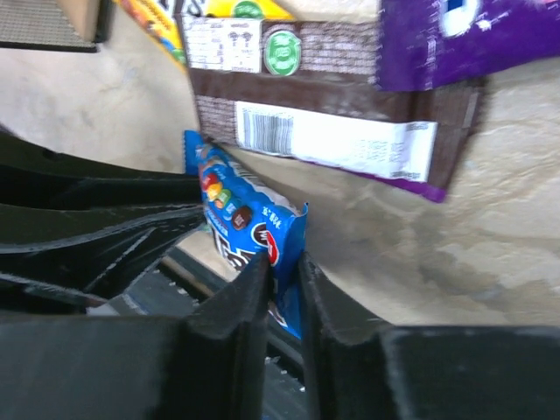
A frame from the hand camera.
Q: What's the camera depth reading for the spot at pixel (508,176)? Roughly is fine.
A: 112mm
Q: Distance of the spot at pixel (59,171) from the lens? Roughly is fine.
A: 154mm
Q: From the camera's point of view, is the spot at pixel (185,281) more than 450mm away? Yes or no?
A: no
